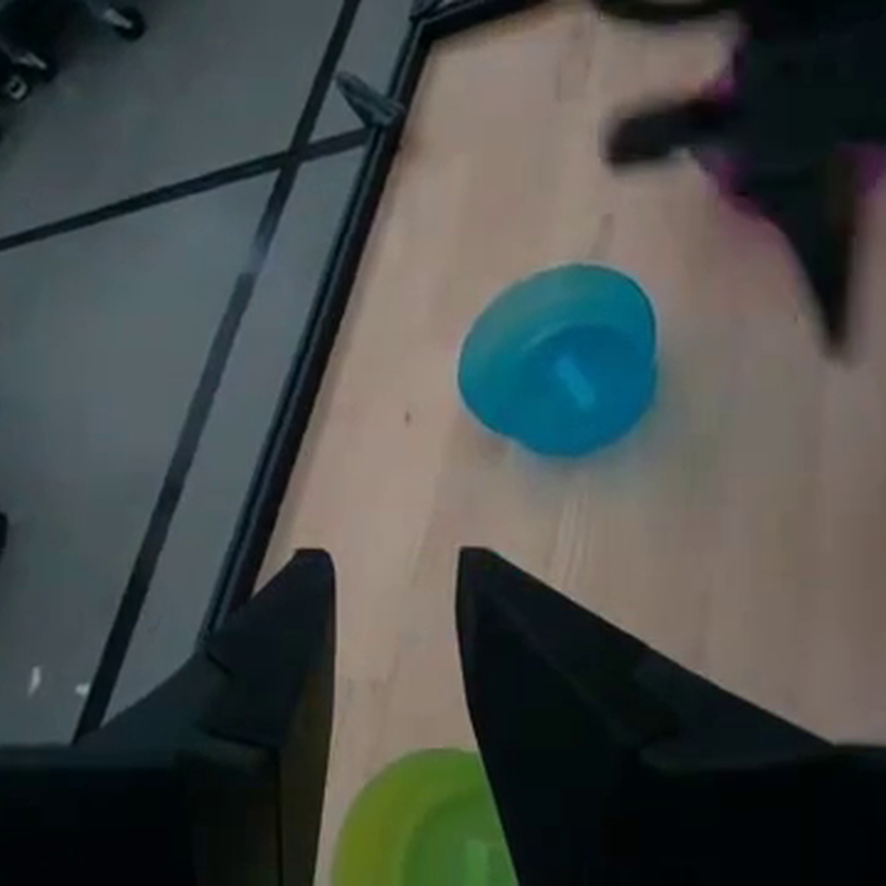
Horizontally in the photo, is the path from the lime green bowl at (419, 833) to the blue bowl at (557, 372) to the right or to the left?
Answer:
right
To be placed on the lime green bowl at (419, 833), does the blue bowl at (557, 372) have to go down or up in the frame?
Answer:
down
